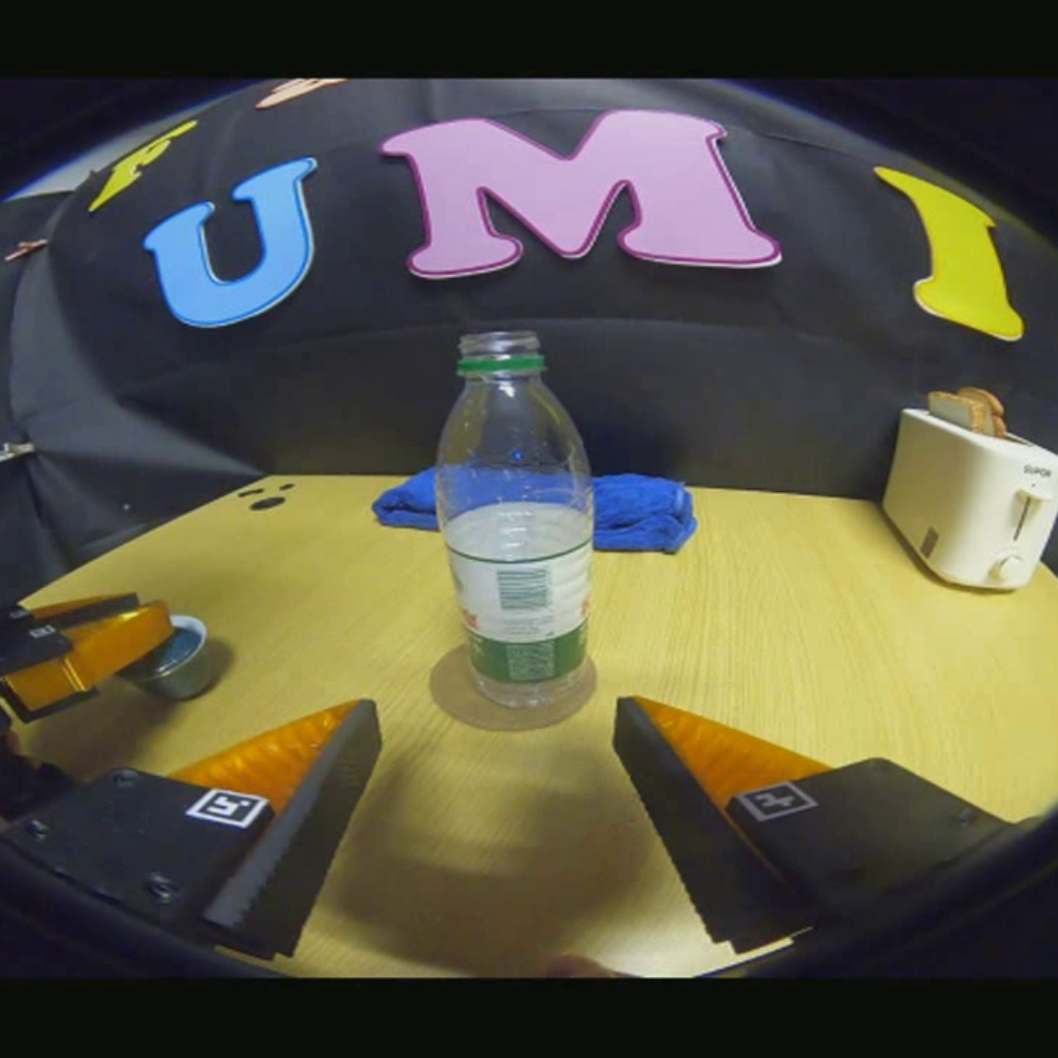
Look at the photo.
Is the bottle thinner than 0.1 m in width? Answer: Yes.
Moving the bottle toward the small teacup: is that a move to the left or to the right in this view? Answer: Left.
